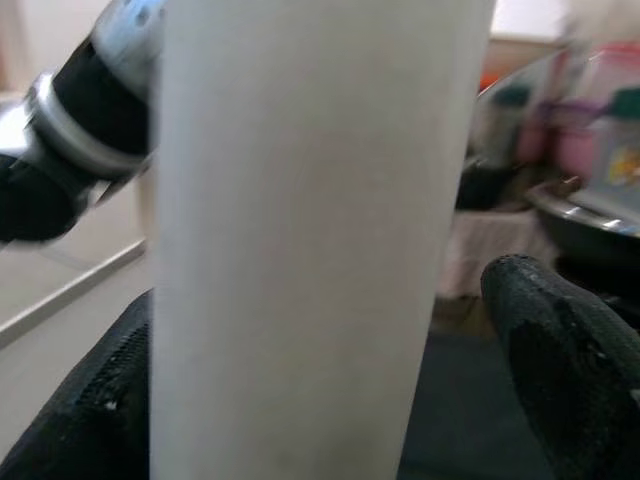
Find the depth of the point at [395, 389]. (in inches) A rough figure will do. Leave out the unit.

3

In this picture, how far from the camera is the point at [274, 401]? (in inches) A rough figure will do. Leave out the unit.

2

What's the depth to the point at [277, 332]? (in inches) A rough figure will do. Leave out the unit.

2

